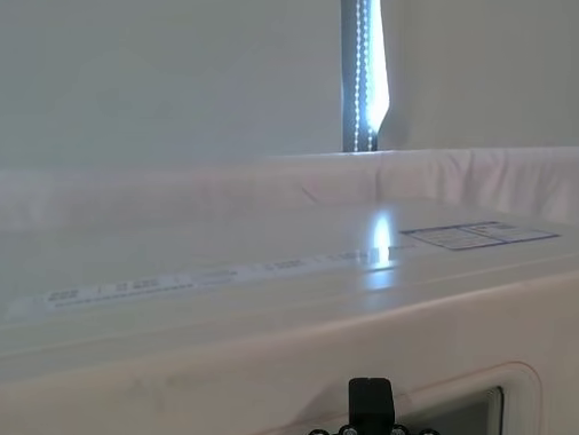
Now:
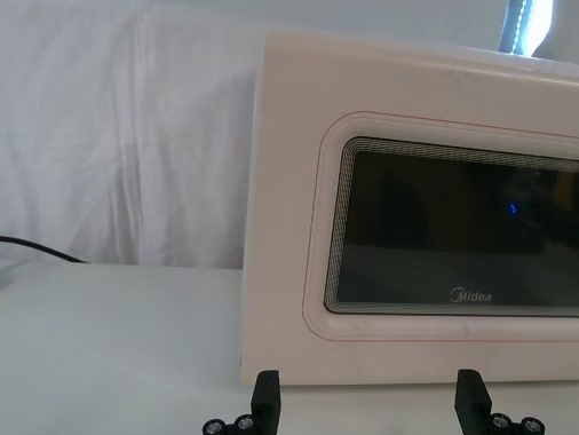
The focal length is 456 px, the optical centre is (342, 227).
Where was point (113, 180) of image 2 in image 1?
out of view
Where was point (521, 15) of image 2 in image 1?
[357, 92]
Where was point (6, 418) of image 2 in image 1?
out of view
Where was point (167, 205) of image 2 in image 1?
out of view
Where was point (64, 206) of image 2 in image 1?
out of view
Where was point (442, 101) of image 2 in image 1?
out of view
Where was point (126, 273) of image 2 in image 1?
out of view
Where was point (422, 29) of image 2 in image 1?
[250, 123]
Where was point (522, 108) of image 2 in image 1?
[293, 390]
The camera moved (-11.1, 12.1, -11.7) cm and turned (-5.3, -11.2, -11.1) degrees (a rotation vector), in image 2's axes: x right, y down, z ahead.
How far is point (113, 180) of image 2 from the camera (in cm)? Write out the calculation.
Same point in image 1: out of view, so can't triangulate
Depth ≈ 57.0 cm
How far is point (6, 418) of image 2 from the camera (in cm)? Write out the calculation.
Same point in image 1: out of view, so can't triangulate
Depth ≈ 28.8 cm
